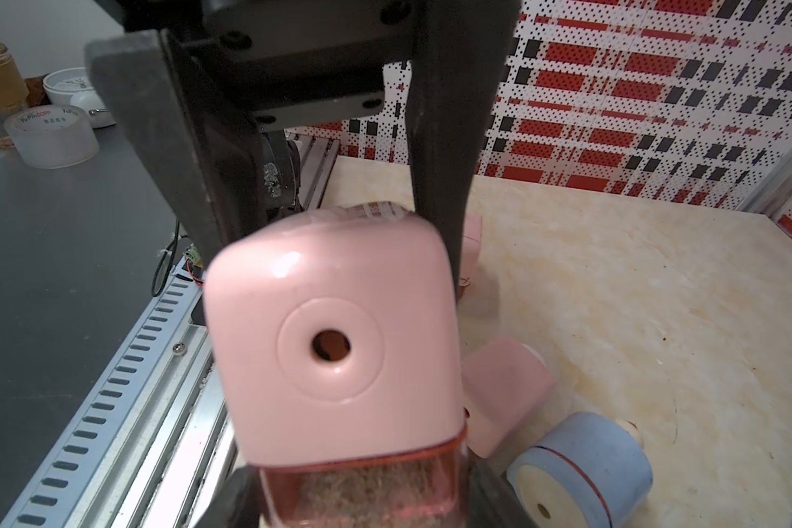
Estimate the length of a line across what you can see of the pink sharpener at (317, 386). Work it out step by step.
True span ≈ 5.3 cm
Edges: (226, 397), (460, 370)
Span in the image = √((460 − 226)² + (397 − 370)²) = 236 px
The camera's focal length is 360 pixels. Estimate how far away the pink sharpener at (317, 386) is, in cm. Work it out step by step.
Depth = focal length × true span ÷ span in the image = 360 × 5.3 ÷ 236 = 8.1 cm
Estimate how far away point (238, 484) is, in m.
0.09
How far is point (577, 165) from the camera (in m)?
0.63
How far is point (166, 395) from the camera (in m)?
0.31
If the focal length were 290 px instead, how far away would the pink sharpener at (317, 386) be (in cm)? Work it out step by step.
Depth = focal length × true span ÷ span in the image = 290 × 5.3 ÷ 236 = 6.5 cm
